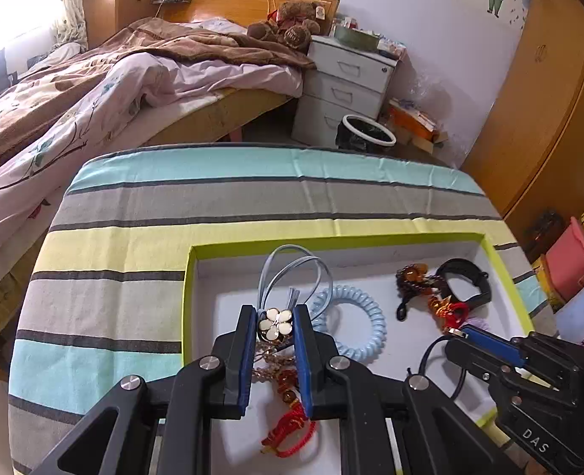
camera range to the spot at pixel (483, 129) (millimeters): 1146
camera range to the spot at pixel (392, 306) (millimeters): 181
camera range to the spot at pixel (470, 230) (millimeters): 274
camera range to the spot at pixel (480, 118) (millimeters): 1135
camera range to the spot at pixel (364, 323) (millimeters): 168
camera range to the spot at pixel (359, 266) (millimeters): 197
